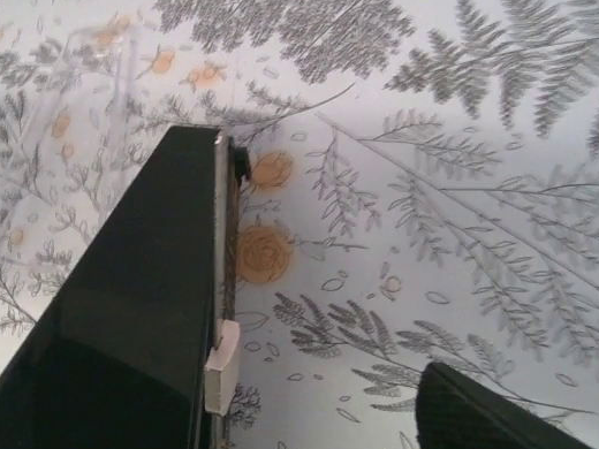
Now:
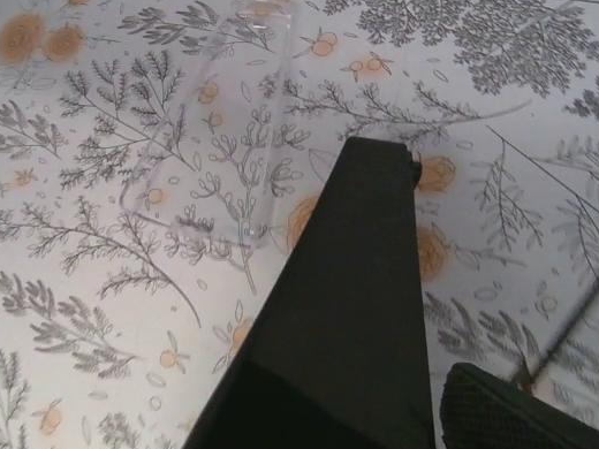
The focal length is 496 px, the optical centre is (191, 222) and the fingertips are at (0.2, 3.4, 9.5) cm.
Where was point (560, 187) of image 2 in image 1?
[389, 163]
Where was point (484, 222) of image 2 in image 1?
[323, 211]
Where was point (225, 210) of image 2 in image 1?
[80, 239]
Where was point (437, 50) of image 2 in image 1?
[264, 49]
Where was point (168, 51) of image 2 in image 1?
[24, 91]
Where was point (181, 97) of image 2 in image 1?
[36, 134]
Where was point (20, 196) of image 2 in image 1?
out of view
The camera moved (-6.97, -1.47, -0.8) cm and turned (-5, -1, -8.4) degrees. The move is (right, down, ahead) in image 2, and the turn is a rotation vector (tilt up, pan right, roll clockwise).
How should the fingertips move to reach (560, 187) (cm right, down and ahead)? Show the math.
In image 1: (389, 163)
Lens distortion: small
With the camera's turn undone = (389, 163) rotated by (5, 1, 8.4) degrees = (411, 149)
Disparity in x = 411 - 560 = -149 px
Pixels from centre = 411 - 191 = 220 px
Depth = (focal length · move right - pixels from centre · move ahead) / disparity = (496 · (-6.97) - 220 · (-0.8)) / (-149) = (-3457.12 - (-176)) / (-149) = -3281.12 / (-149) = 22.0 cm
Right of the camera ≈ 16.6 cm
Down from the camera ≈ -1.6 cm
From the fingertips = (right, down, depth) - fingertips = (16.6, -1.6, 22.0) - (0.2, 3.4, 9.5) = (16.4, -5.0, 12.5) cm
If I closed now, would that point be between the fingertips? no
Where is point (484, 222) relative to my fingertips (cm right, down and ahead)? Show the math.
In image 1: (323, 211)
Lens distortion: small
With the camera's turn undone = (323, 211) rotated by (5, 1, 8.4) degrees = (336, 188)
Disparity in x = 336 - 484 = -148 px
Pixels from centre = 336 - 191 = 145 px
Depth = (focal length · move right - pixels from centre · move ahead) / disparity = (496 · (-6.97) - 145 · (-0.8)) / (-148) = (-3457.12 - (-116)) / (-148) = -3341.12 / (-148) = 22.6 cm
Right of the camera = (x - centre x) · depth / focal length = (484 - 191) · 22.6 / 496 = 13.4 cm
Down from the camera = (y - centre y) · depth / focal length = (222 - 222) · 22.6 / 496 = 0.0 cm
From the fingertips = (right, down, depth) - fingertips = (13.4, 0.0, 22.6) - (0.2, 3.4, 9.5) = (13.2, -3.4, 13.1) cm
If I closed now, would that point be between the fingertips? no
